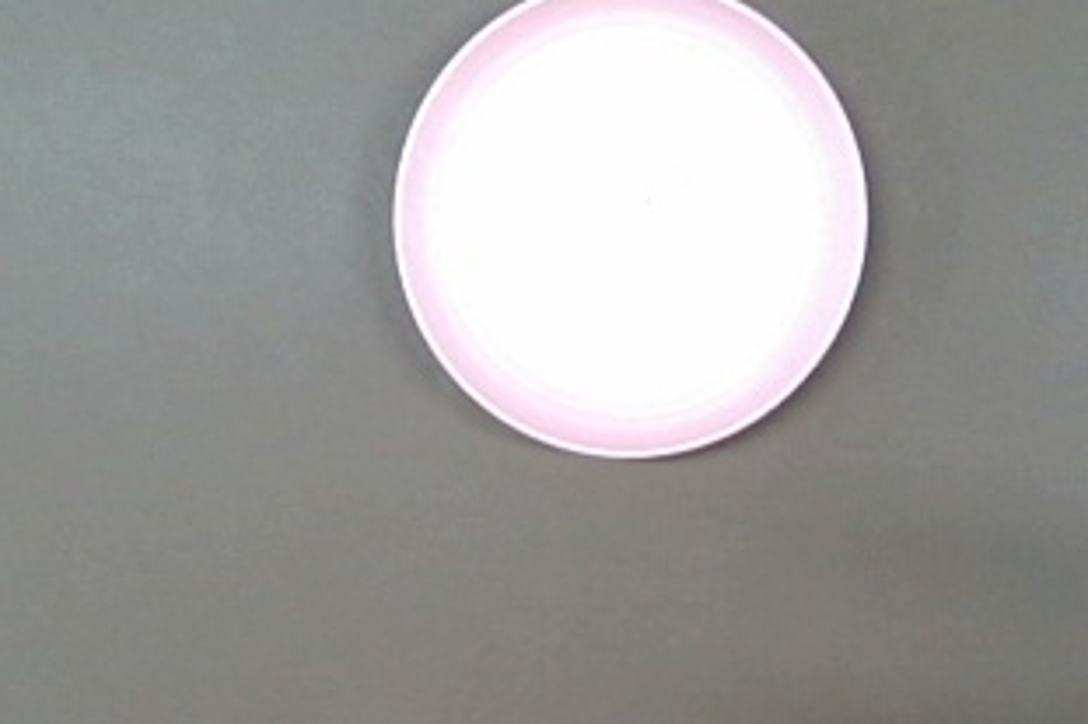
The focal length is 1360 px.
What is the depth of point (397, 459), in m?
0.612
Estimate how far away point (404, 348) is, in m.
0.604
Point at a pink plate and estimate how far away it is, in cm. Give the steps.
Pixel: (634, 169)
Opposite edges: (397, 216), (865, 216)
Apparent size = 865 - 397 = 468 px
True size ≈ 19.8 cm
Depth = focal length · true size / apparent size = 1360 · 19.8 / 468 = 57.5 cm
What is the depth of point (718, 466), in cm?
60.7
